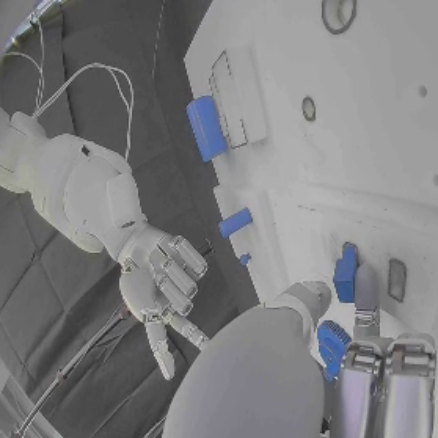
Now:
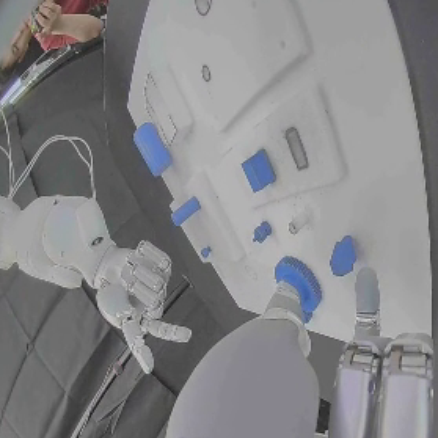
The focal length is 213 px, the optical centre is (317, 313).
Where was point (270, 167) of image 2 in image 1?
[358, 269]
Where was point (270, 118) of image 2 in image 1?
[380, 232]
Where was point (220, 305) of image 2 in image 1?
[241, 290]
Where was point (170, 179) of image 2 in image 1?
[221, 169]
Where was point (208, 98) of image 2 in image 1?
[300, 136]
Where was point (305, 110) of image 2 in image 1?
[425, 264]
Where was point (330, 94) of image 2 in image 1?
out of view
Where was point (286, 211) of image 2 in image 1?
hidden
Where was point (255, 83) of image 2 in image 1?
[376, 183]
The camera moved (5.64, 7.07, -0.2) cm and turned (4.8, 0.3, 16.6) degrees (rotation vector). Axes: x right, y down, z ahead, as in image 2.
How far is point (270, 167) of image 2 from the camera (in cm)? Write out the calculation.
In image 1: (358, 269)
Lens distortion: too large to triangulate
Depth by eye ≈ 14.7 cm
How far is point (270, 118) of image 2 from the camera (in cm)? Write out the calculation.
In image 1: (380, 232)
Lens distortion: too large to triangulate
Depth by eye ≈ 12.0 cm
